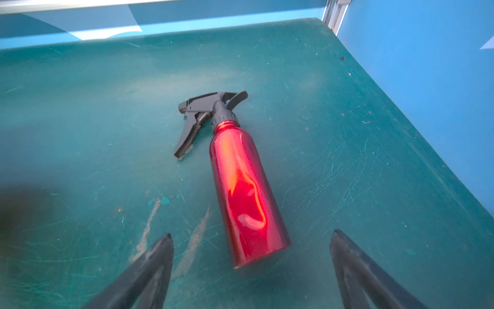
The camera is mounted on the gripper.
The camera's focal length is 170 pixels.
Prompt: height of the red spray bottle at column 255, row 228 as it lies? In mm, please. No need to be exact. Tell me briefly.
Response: It stands 44 mm high.

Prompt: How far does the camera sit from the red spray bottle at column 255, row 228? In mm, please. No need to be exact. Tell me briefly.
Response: Depth: 127 mm.

